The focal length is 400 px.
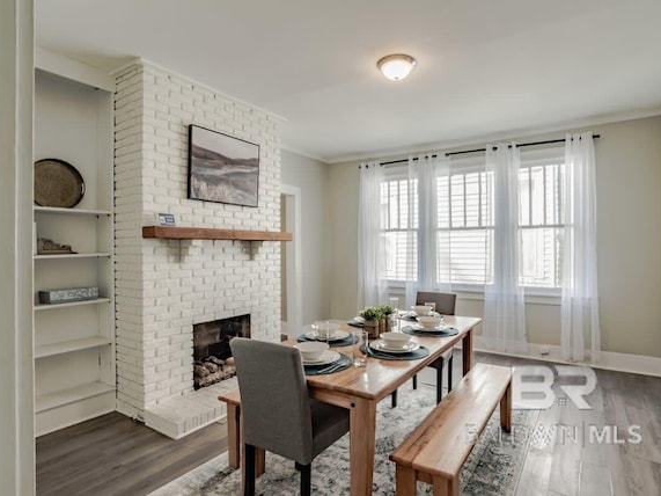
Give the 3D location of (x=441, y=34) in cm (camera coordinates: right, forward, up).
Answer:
(73, 261, 139)

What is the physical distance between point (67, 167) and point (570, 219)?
187 inches

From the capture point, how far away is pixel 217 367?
3.60 metres

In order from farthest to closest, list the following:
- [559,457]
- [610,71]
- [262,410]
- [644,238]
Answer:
1. [644,238]
2. [610,71]
3. [559,457]
4. [262,410]

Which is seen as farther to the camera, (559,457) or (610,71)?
(610,71)

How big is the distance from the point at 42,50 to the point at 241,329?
266 cm

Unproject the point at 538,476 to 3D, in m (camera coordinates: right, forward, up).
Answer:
(1.19, 2.28, -1.31)

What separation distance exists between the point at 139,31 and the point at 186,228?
1354 millimetres

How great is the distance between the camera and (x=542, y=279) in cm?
456

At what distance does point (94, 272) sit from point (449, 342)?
9.36ft

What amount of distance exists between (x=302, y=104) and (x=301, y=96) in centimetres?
21

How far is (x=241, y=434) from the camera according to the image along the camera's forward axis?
2236 millimetres

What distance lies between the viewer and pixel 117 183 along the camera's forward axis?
3.22m

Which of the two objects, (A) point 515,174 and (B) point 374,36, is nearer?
(B) point 374,36

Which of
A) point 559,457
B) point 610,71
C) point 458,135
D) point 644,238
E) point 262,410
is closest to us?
point 262,410

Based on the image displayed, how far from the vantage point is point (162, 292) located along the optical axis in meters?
3.16

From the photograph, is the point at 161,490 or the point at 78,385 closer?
the point at 161,490

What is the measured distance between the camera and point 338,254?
6.19 metres

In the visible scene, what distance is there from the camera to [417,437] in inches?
75.6

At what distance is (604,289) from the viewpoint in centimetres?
423

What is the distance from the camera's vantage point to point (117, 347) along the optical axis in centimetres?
324

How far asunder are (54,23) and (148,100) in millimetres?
692

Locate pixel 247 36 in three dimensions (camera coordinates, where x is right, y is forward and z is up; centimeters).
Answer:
(-55, 269, 140)
